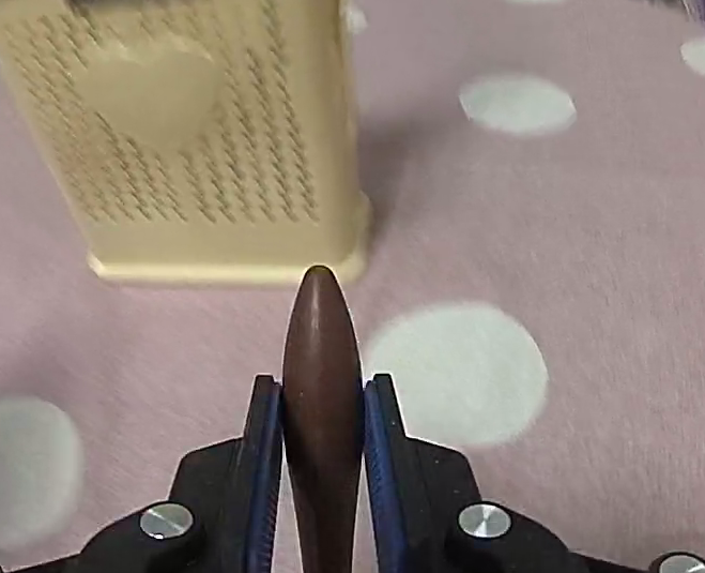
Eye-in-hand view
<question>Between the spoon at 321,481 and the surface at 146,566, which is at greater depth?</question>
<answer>The spoon at 321,481</answer>
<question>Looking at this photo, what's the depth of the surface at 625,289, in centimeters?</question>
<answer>26.9 cm</answer>
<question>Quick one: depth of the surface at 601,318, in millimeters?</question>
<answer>260 mm</answer>
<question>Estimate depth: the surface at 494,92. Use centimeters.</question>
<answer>39.3 cm</answer>
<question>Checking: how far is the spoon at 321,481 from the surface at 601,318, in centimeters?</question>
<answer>17.9 cm</answer>
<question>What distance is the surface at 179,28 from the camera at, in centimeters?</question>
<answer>20.7 cm</answer>
